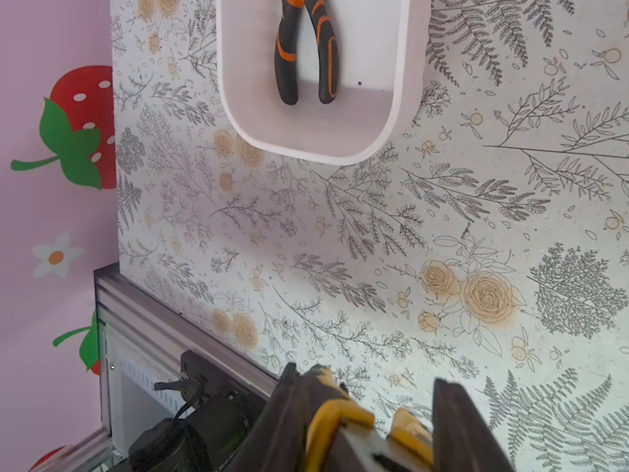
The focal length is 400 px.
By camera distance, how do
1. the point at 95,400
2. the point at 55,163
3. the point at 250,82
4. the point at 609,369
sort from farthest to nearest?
the point at 95,400
the point at 55,163
the point at 250,82
the point at 609,369

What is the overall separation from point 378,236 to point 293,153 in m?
0.10

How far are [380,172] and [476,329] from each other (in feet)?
0.46

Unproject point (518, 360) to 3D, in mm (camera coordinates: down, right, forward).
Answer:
(87, 156, 302)

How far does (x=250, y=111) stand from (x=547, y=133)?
229 millimetres

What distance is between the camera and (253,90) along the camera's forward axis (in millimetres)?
340

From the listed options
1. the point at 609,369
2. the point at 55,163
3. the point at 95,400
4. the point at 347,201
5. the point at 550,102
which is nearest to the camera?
the point at 550,102

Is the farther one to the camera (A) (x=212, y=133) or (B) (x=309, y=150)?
(A) (x=212, y=133)

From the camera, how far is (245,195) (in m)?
0.44

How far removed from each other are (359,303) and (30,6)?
1.666 feet

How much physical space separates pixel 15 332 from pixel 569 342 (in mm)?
682

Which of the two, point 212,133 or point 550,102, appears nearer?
point 550,102

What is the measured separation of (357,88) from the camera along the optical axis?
0.33 meters

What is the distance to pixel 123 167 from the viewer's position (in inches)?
22.55

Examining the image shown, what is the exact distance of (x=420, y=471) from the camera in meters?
0.09

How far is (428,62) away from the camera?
28.2 centimetres

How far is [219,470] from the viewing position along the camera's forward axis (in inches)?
17.82

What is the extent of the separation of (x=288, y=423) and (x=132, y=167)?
53.9cm

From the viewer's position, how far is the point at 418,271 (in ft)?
1.10

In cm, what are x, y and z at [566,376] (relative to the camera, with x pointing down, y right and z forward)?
(9.4, 18.2, 28.3)

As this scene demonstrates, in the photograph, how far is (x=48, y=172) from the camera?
22.91 inches

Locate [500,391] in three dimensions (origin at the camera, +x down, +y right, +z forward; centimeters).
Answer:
(11.4, 14.8, 31.9)

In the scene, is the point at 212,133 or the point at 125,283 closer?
the point at 212,133
